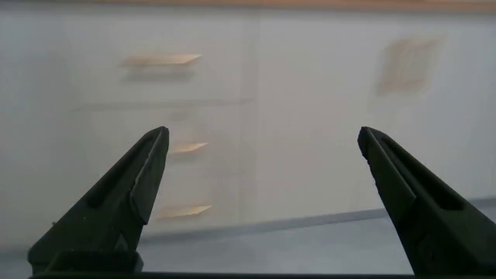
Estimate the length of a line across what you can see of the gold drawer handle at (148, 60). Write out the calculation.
True size ≈ 15.7 cm
Edge pixels: (121, 62), (196, 59)
Size in pixels = √((196 − 121)² + (62 − 59)²) = 75 px
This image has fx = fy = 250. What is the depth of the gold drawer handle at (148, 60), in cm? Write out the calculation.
Depth = focal length × true size / size in pixels = 250 × 15.7 / 75 = 52.3 cm
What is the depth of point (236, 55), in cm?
56.0
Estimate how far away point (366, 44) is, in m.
0.594
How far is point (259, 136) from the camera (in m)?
0.677
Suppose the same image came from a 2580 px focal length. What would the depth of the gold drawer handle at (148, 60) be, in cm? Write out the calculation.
Depth = focal length × true size / size in pixels = 2580 × 15.7 / 75 = 540.1 cm
